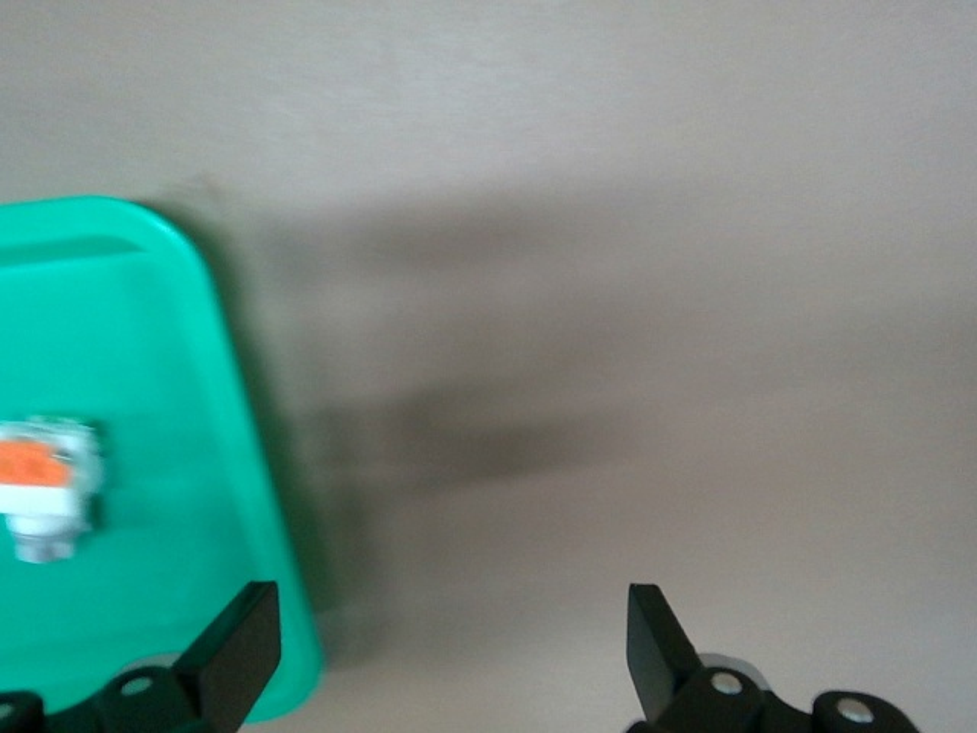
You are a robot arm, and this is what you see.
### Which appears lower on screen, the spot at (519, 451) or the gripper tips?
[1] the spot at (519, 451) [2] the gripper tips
2

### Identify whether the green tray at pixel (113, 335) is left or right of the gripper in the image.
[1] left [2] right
1

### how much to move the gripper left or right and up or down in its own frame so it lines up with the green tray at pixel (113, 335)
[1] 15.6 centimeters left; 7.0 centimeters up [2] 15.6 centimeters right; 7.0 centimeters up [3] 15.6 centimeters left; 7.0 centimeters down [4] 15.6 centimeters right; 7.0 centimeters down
1

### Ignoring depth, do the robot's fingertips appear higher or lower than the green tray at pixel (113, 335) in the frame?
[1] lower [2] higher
1

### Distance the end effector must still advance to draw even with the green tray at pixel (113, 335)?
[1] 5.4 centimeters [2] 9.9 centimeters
2

